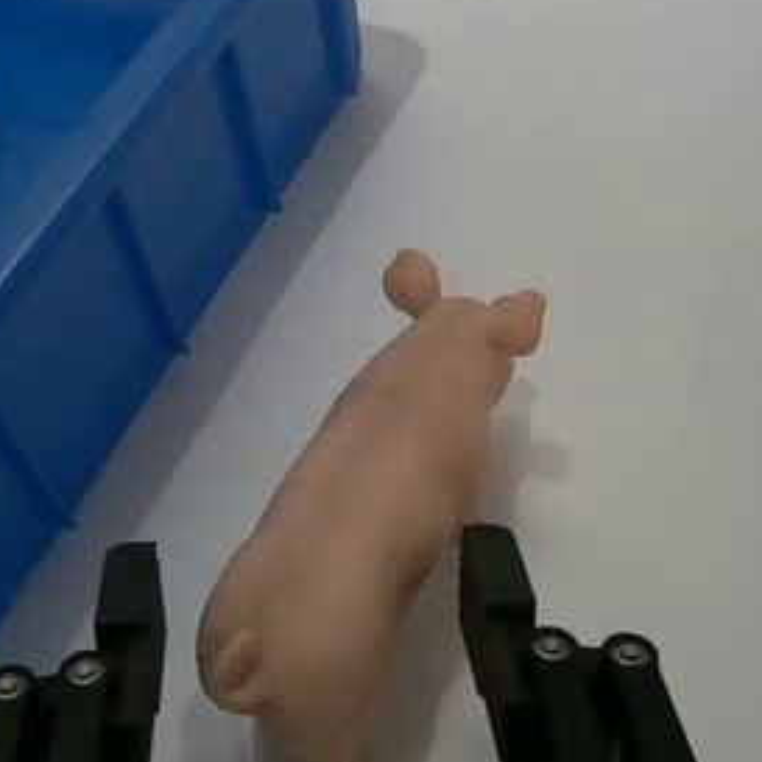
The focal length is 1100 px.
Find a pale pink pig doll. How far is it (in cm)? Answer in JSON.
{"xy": [300, 626], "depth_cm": 15.4}
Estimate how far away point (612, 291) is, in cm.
24.8
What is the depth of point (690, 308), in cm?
24.2
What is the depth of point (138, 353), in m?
0.236
